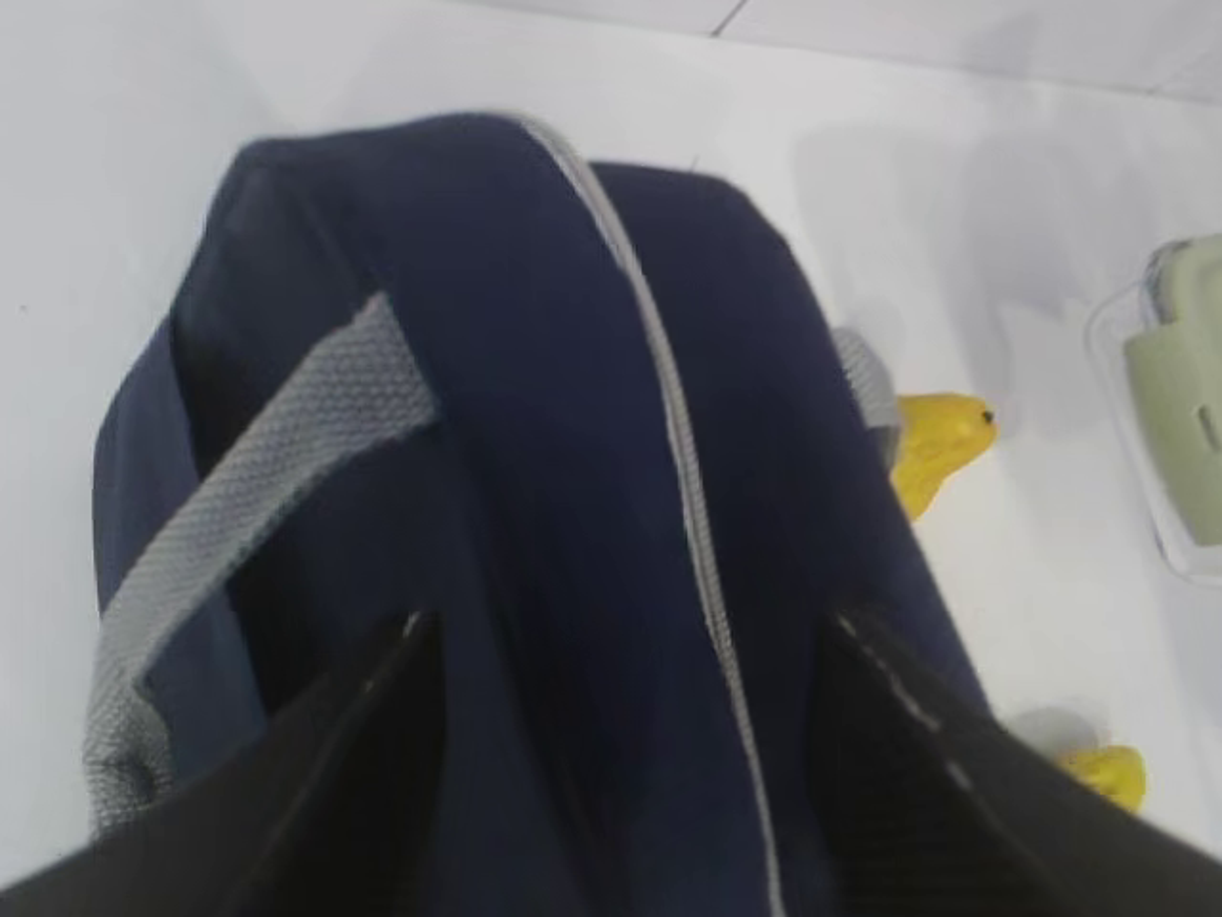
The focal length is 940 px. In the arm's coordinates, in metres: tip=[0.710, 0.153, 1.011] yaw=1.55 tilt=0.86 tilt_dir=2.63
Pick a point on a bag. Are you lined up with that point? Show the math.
Bag: pixel (384, 658)
Spot straight below the gripper: (312, 749)
Gap right in the image ≈ -0.034 m, ignoring height (the point only appears right of the landing spot because of the viewpoint)
Gap up in the image ≈ 0.002 m
Image right, in the arm's axes = (cos(yaw), sin(yaw)) = (cos(1.55), sin(1.55)) = (0.021, 1.000)
Image up, in the arm's axes = (-sin(yaw), cos(yaw)) = (-1.000, 0.021)
Move = gap right × image right + gap up × image up = -0.034 × (0.021, 1.000) + 0.002 × (-1.000, 0.021) = (-0.003, -0.034) m
Goal = tip + move = (0.710, 0.153) + (-0.003, -0.034) = (0.707, 0.119) m
Length of the move = √((-0.003)² + (-0.034)²) = 0.034 m
Lined up (within 0.02 m)? 0.034 ≥ 0.02, so no
